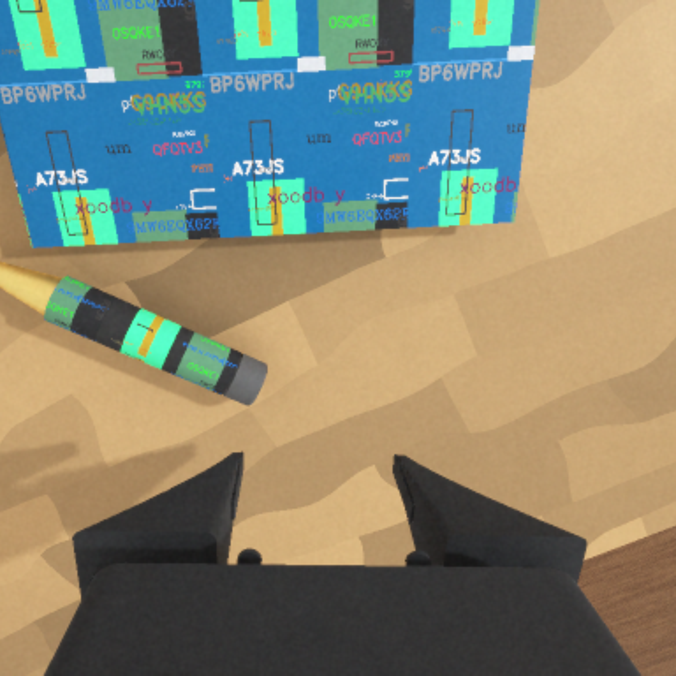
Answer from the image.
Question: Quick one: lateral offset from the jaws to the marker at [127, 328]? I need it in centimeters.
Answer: left by 6.9 centimeters

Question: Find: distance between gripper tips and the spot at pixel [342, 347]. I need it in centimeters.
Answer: approximately 6.1 centimeters

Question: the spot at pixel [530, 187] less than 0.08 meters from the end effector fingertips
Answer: no

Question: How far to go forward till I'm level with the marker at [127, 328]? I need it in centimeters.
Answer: approximately 3.8 centimeters

